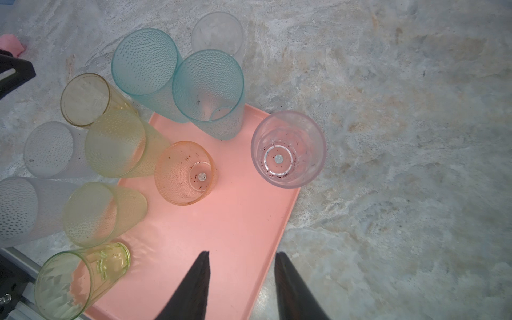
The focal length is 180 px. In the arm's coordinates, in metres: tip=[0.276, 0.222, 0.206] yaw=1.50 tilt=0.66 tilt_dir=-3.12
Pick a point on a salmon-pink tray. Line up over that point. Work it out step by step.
Salmon-pink tray: at (233, 224)
Where the gripper would land: (250, 217)
Offset right in the image ≈ -0.025 m
Offset up in the image ≈ -0.010 m
Image right, in the arm's axes = (cos(yaw), sin(yaw)) = (cos(1.50), sin(1.50)) = (0.071, 0.997)
Image up, in the arm's axes = (-sin(yaw), cos(yaw)) = (-0.997, 0.071)
Move = offset right · image right + offset up · image up = -0.025 · (0.071, 0.997) + (-0.010) · (-0.997, 0.071) = (0.008, -0.026) m
Goal = tip + move = (0.276, 0.222) + (0.008, -0.026) = (0.284, 0.196) m
Distance to move = √(0.008² + (-0.026)²) = 0.027 m
Lined up before the move (within 0.02 m)? 0.027 ≥ 0.02, so no
